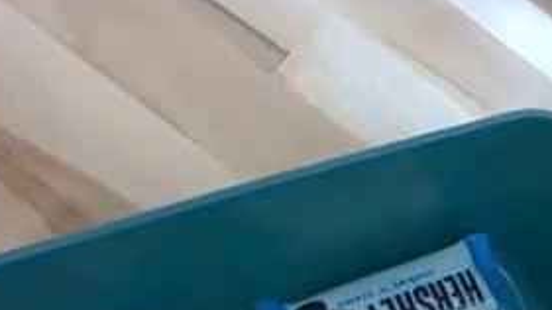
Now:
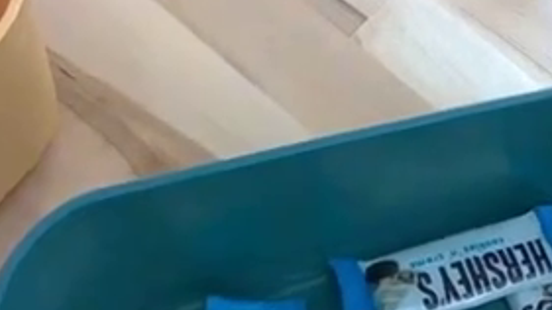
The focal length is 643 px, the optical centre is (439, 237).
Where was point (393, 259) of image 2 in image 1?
[321, 300]
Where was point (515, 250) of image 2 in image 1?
[445, 282]
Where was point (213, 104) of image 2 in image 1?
[129, 150]
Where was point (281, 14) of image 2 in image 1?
[199, 53]
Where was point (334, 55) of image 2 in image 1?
[256, 93]
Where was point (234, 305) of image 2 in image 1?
out of view
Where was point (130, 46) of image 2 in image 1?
[39, 93]
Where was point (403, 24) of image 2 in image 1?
[326, 58]
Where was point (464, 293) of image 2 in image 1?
out of view
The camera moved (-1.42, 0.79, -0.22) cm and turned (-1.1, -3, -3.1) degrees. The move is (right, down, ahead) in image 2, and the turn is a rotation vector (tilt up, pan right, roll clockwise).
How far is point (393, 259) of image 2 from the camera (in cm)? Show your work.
In image 1: (321, 300)
Lens distortion: small
Corrected for the turn = (321, 300) rotated by (1.1, 3, 3.1) degrees = (353, 282)
Disparity in x = 353 - 393 = -40 px
Pixels from centre = 353 - 439 = -86 px
Depth = (focal length × move right - pixels from centre × move ahead) / disparity = (643 × (-1.42) - (-86) × (-0.22)) / (-40) = (-913.06 - 18.92) / (-40) = -931.98 / (-40) = 23.3 cm
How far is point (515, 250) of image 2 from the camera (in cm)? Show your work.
In image 1: (445, 282)
Lens distortion: small
Corrected for the turn = (445, 282) rotated by (1.1, 3, 3.1) degrees = (477, 271)
Disparity in x = 477 - 515 = -38 px
Pixels from centre = 477 - 439 = 38 px
Depth = (focal length × move right - pixels from centre × move ahead) / disparity = (643 × (-1.42) - 38 × (-0.22)) / (-38) = (-913.06 - (-8.36)) / (-38) = -904.7 / (-38) = 23.8 cm
